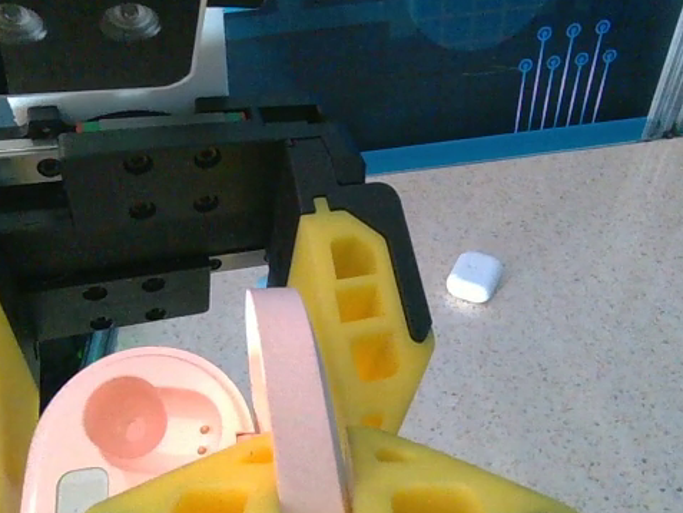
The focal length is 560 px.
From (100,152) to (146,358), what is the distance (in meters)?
0.05

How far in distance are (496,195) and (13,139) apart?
0.61 metres

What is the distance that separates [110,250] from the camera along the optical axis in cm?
14.3

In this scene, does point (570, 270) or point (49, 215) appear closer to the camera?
point (49, 215)

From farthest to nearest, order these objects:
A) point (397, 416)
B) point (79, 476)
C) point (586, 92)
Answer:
point (586, 92) > point (397, 416) > point (79, 476)

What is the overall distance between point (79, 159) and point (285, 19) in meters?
0.59

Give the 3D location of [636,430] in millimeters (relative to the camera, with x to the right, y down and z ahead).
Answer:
(227, 134, 441)

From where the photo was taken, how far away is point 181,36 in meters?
0.10

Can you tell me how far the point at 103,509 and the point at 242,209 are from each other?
9.3 cm

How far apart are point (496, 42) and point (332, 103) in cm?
21.7

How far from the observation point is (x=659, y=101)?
77.7cm

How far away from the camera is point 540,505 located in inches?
2.60

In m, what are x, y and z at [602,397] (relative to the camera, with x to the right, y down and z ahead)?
(0.211, 0.114, 0.465)

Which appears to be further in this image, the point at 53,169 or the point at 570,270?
the point at 570,270

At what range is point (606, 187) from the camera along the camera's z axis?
0.67m

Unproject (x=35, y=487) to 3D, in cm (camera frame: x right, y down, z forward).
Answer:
(-5.0, 3.8, 9.0)

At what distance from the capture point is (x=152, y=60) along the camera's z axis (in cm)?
10.0

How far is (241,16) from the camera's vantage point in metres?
0.64

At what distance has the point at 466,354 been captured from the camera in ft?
1.65

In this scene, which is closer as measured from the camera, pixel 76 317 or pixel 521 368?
pixel 76 317

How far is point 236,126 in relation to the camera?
0.14 m

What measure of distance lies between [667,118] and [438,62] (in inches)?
13.41

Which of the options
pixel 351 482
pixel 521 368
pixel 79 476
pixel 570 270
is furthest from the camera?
pixel 570 270
